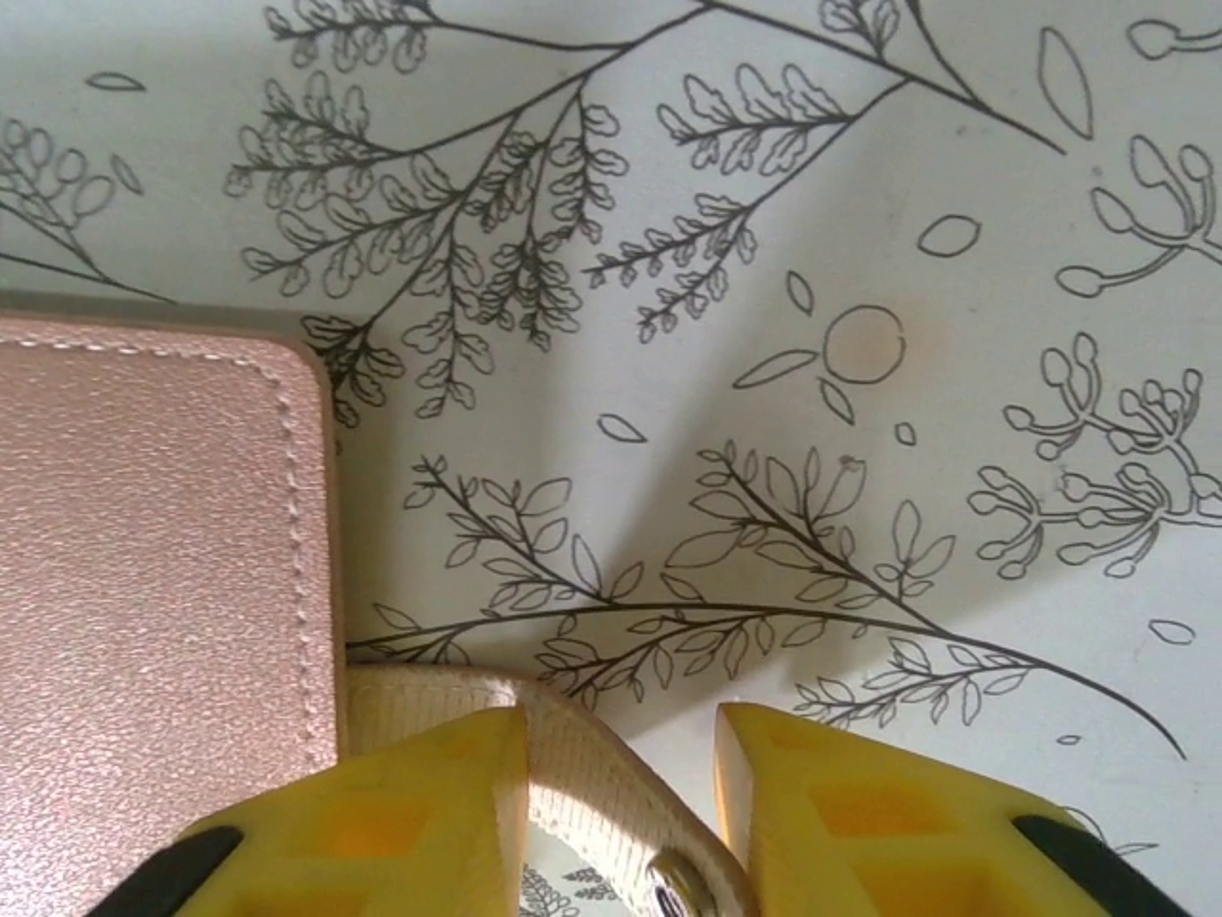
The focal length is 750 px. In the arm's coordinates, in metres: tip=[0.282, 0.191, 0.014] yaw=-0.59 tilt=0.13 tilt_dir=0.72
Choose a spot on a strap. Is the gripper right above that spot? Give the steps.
Strap: pixel (600, 801)
Spot straight below the gripper: (626, 742)
Offset right in the picture ≈ -0.003 m
Offset up in the picture ≈ -0.004 m
Picture right, in the arm's axes = (cos(yaw), sin(yaw)) = (cos(-0.59), sin(-0.59)) = (0.831, -0.556)
Picture up, in the arm's axes = (-sin(yaw), cos(yaw)) = (0.556, 0.831)
Move = offset right * picture right + offset up * picture up = -0.003 * (0.831, -0.556) + (-0.004) * (0.556, 0.831) = (-0.005, -0.002) m
New position = tip + move = (0.282, 0.191) + (-0.005, -0.002) = (0.277, 0.189) m
Distance to move = sqrt((-0.005)^2 + (-0.002)^2) = 0.005 m
Lined up (within 0.02 m)? 0.005 < 0.02, so yes
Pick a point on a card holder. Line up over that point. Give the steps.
Card holder: pixel (172, 667)
Spot straight below the gripper: (626, 742)
Offset right in the picture ≈ -0.052 m
Offset up in the picture ≈ 0.013 m
Picture right, in the arm's axes = (cos(yaw), sin(yaw)) = (cos(-0.59), sin(-0.59)) = (0.831, -0.556)
Picture up, in the arm's axes = (-sin(yaw), cos(yaw)) = (0.556, 0.831)
Move = offset right * picture right + offset up * picture up = -0.052 * (0.831, -0.556) + 0.013 * (0.556, 0.831) = (-0.036, 0.040) m
New position = tip + move = (0.282, 0.191) + (-0.036, 0.040) = (0.246, 0.231) m
Distance to move = sqrt((-0.036)^2 + 0.040^2) = 0.054 m
Lined up to begin with (within 0.02 m)? 0.054 >= 0.02, so no
